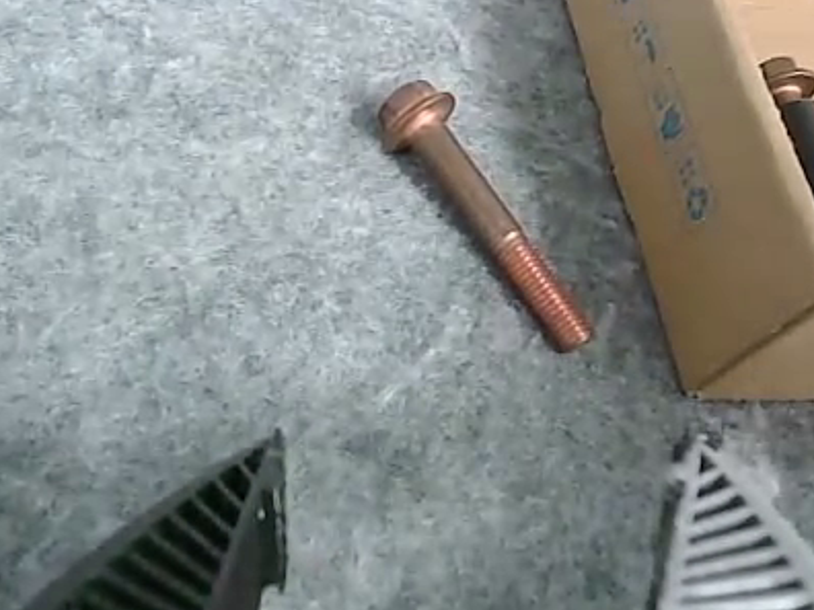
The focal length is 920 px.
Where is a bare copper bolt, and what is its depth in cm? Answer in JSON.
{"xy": [484, 214], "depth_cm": 22.9}
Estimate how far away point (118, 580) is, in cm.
9.9
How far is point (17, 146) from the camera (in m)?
0.218
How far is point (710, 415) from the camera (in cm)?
22.1
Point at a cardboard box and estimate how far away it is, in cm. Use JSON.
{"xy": [671, 132], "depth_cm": 23.3}
